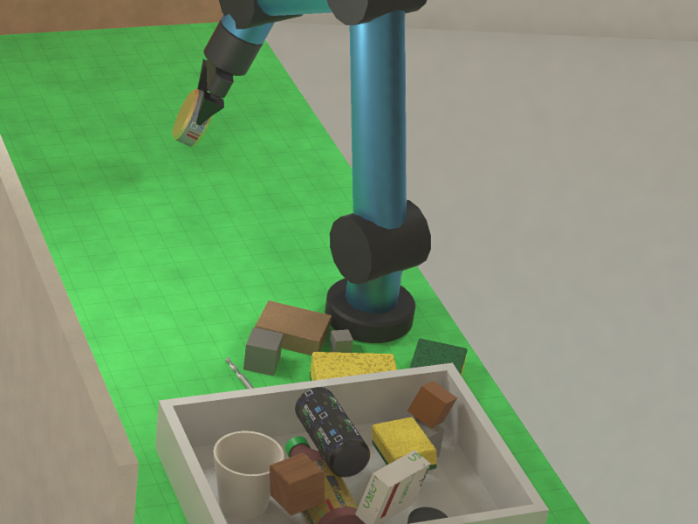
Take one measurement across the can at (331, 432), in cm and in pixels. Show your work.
True size ≈ 5.2 cm
Edge pixels: (314, 443), (350, 420)
Size in the image = sqrt((350 - 314)^2 + (443 - 420)^2) = 43 px
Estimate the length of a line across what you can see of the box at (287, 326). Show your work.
True size ≈ 9.7 cm
Edge pixels: (258, 320), (327, 336)
Size in the image = sqrt((327 - 258)^2 + (336 - 320)^2) = 71 px
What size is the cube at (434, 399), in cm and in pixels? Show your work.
True size ≈ 5.1 cm
Edge pixels: (421, 420), (443, 387)
Size in the image = sqrt((443 - 421)^2 + (420 - 387)^2) = 40 px
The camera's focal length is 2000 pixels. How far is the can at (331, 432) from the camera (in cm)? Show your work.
Depth = focal length * true size / size in the image = 2000 * 5.2 / 43 = 241.9 cm
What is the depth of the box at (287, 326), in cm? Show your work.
Depth = focal length * true size / size in the image = 2000 * 9.7 / 71 = 273.2 cm
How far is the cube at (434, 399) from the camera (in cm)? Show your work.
Depth = focal length * true size / size in the image = 2000 * 5.1 / 40 = 255.0 cm
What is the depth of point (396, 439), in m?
2.475
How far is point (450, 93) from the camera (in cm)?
523.4
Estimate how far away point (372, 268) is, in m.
2.694
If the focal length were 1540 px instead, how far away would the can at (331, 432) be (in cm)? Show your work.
Depth = focal length * true size / size in the image = 1540 * 5.2 / 43 = 186.2 cm
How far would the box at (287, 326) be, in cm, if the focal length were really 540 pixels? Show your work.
Depth = focal length * true size / size in the image = 540 * 9.7 / 71 = 73.8 cm
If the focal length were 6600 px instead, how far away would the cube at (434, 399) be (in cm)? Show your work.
Depth = focal length * true size / size in the image = 6600 * 5.1 / 40 = 841.5 cm
